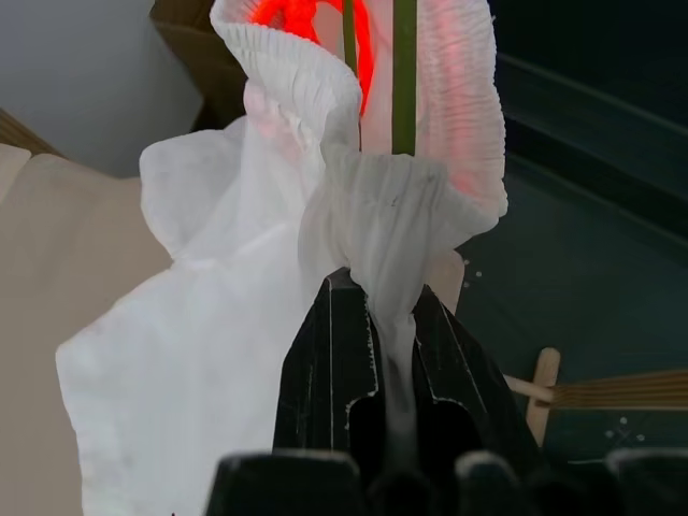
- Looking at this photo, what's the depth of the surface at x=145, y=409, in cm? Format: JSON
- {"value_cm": 31.0}
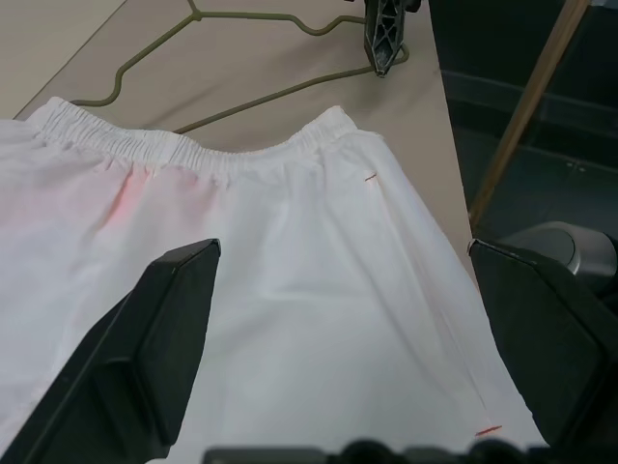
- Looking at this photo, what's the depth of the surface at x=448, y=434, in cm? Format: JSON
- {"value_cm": 15.5}
